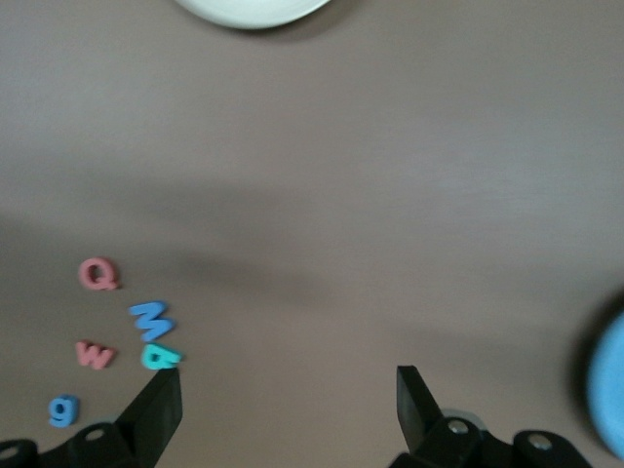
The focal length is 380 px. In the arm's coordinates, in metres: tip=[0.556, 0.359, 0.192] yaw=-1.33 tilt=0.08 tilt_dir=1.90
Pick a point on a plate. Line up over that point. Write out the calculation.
Plate: at (276, 15)
Spot straight below the gripper: (317, 272)
Gap right in the picture ~ -0.031 m
Gap up in the picture ~ 0.226 m
Picture right, in the arm's axes = (cos(yaw), sin(yaw)) = (cos(-1.33), sin(-1.33)) = (0.238, -0.971)
Picture up, in the arm's axes = (-sin(yaw), cos(yaw)) = (0.971, 0.238)
Move = gap right * picture right + gap up * picture up = -0.031 * (0.238, -0.971) + 0.226 * (0.971, 0.238) = (0.212, 0.084) m
New position = tip + move = (0.556, 0.359) + (0.212, 0.084) = (0.768, 0.443) m
Distance to move = sqrt(0.212**2 + 0.084**2) = 0.228 m
Lined up before the move (within 0.02 m)? 0.228 >= 0.02, so no
